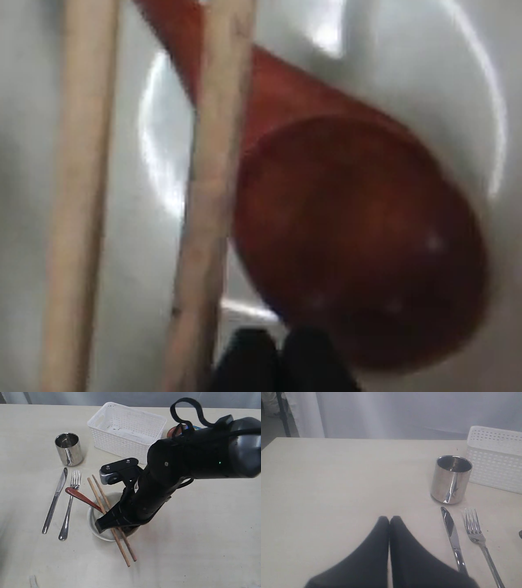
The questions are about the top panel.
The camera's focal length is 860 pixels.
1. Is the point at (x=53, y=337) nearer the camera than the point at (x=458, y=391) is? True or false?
True.
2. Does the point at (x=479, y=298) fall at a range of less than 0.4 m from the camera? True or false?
True.
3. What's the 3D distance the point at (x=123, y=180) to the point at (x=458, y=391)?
0.074 m.
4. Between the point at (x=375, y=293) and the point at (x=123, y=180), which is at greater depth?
The point at (x=123, y=180).
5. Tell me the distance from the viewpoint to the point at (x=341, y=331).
0.145 m.
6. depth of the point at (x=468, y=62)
0.153 m.
